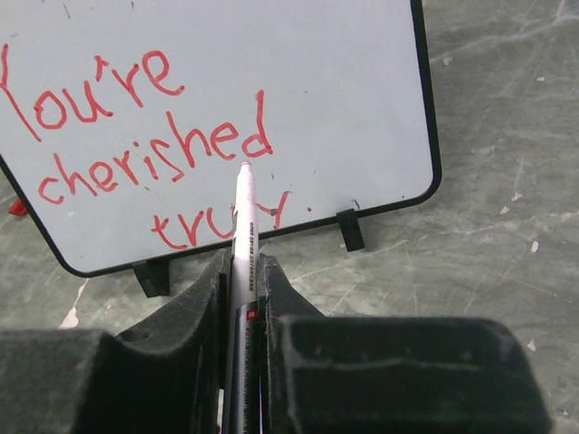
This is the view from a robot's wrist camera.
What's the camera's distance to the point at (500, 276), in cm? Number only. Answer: 27.3
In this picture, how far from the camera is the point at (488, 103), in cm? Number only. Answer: 33.7
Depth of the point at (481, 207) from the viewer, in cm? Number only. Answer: 29.7
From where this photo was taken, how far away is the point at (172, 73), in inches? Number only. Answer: 9.5
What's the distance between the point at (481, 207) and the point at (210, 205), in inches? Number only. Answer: 7.8
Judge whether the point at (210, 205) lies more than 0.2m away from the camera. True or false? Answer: True.
